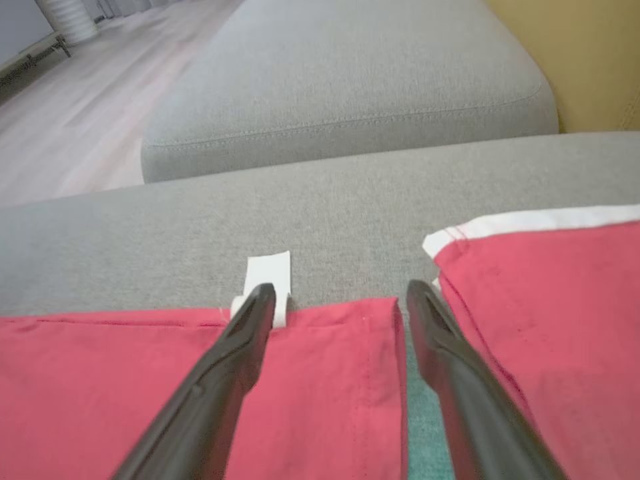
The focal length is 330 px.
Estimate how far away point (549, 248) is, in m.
0.129
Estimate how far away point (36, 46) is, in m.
1.985
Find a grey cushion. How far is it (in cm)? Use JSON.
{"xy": [328, 78], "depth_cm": 40.6}
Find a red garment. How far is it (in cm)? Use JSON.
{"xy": [40, 390], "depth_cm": 14.9}
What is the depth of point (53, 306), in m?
0.193
